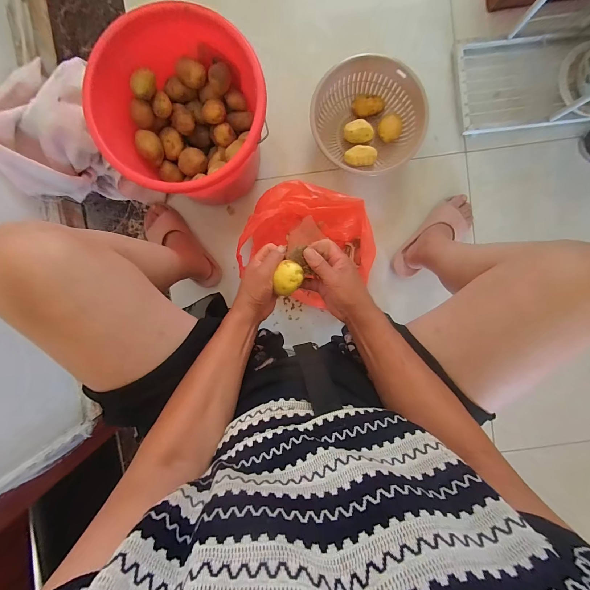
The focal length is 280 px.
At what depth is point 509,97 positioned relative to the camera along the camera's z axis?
0.715 m

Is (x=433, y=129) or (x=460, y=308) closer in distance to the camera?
(x=460, y=308)

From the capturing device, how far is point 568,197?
2.469 feet

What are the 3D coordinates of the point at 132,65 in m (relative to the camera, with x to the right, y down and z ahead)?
(-0.290, -0.410, 0.508)

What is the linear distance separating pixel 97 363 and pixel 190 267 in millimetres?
392

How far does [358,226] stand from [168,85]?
48.4 cm

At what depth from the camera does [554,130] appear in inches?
27.56

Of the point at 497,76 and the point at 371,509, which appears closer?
the point at 371,509

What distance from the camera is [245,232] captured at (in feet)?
2.090

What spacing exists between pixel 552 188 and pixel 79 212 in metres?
1.227

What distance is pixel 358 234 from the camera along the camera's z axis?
0.673 meters

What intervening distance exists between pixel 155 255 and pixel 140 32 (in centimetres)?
38.0

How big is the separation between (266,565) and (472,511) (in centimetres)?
15.5

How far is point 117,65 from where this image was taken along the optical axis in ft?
1.601

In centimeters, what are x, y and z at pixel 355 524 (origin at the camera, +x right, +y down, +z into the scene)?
(4.2, 16.1, 19.9)

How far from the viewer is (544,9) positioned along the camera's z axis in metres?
0.715

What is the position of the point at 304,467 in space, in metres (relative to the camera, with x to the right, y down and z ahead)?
(0.009, 0.154, 0.255)

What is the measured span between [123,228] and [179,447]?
621 millimetres

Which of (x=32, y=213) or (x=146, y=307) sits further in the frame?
(x=32, y=213)

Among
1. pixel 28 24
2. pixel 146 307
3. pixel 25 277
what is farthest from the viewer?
pixel 28 24

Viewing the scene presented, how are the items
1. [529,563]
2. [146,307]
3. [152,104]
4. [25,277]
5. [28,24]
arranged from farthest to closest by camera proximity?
[28,24]
[152,104]
[146,307]
[25,277]
[529,563]

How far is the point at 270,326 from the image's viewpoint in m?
0.747

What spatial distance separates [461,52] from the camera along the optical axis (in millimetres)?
697
